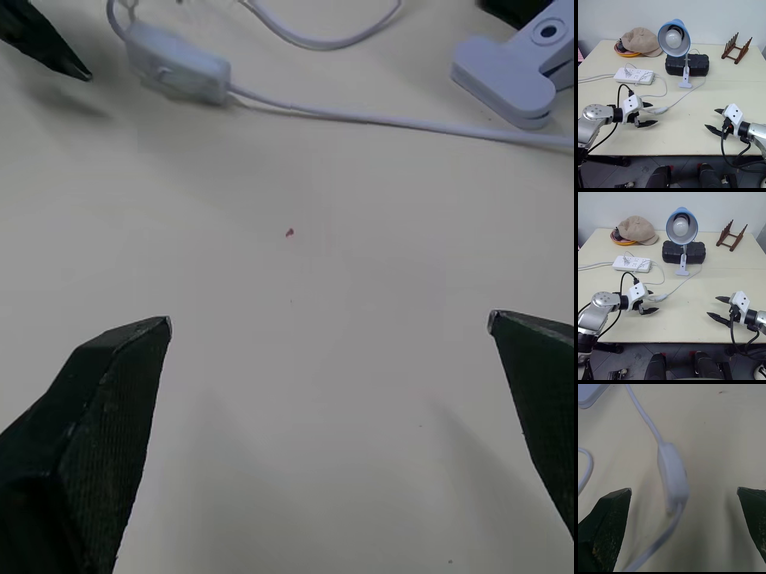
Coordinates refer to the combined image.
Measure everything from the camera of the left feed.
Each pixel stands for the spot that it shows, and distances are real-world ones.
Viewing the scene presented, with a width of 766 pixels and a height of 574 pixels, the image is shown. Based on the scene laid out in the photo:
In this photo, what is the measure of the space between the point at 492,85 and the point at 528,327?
0.735 ft

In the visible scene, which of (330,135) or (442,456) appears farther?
(330,135)

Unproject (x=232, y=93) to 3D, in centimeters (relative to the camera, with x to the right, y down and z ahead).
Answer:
(-3.2, -11.3, 27.5)

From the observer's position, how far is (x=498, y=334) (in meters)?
0.10

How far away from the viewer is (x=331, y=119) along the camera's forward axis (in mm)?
271

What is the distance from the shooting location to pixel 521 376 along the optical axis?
0.09 meters

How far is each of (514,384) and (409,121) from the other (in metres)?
0.21

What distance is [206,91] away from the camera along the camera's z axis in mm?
261

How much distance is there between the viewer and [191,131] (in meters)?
0.26

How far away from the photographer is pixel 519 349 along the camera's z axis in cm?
9.1

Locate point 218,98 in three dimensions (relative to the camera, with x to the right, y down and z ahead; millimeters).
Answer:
(-39, -106, 264)

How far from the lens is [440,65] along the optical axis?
0.30m

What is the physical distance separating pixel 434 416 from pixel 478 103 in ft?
0.68

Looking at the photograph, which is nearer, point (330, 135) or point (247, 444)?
point (247, 444)

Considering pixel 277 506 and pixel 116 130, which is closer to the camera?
pixel 277 506

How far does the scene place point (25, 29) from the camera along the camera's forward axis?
235 mm

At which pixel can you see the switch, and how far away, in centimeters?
(184, 73), 25.6 centimeters

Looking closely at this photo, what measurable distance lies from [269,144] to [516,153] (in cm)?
13.7
